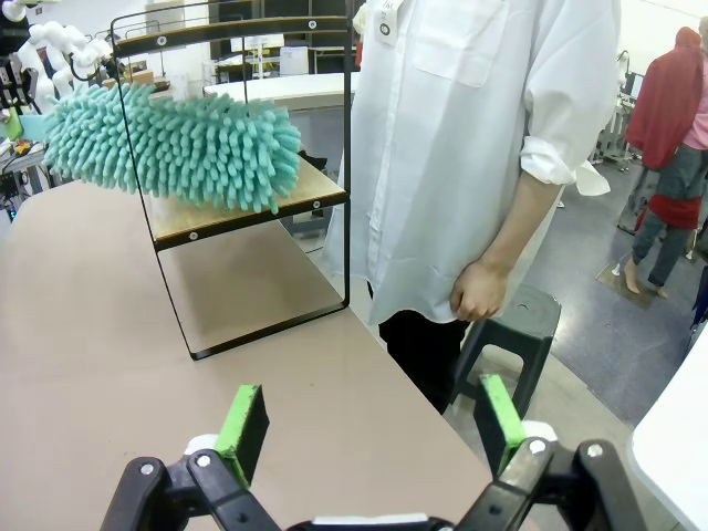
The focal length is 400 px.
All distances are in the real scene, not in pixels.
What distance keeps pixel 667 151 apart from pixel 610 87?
167.3 cm

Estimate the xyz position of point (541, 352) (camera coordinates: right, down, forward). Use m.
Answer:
(0.602, 0.243, 1.170)

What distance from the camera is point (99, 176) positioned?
346mm

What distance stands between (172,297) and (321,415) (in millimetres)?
291

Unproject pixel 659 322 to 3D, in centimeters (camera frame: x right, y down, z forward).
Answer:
(167.9, 25.2, 172.6)

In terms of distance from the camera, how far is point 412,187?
583 millimetres

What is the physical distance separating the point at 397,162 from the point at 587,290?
186.3cm

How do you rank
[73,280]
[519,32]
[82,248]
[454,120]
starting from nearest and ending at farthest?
[519,32] < [454,120] < [73,280] < [82,248]

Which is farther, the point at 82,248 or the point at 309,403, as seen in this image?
the point at 82,248

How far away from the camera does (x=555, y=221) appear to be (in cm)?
261.9

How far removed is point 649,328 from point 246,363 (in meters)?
2.122

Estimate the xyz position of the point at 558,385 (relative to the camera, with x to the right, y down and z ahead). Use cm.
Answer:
(83.7, 44.7, 144.9)

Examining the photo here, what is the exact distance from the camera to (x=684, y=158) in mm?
1425

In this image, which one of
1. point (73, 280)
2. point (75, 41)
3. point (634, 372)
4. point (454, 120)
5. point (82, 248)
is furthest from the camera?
point (75, 41)

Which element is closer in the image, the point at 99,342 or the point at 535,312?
the point at 99,342

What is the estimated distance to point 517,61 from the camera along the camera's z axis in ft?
1.430

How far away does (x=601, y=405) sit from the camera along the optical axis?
1.343 meters

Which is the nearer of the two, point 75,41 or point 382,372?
point 382,372

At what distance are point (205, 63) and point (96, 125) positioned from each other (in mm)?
5522

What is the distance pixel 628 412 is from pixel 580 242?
4.608 ft

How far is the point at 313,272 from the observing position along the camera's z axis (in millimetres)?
590

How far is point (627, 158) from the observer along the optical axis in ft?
13.146

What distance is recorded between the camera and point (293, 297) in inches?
21.28
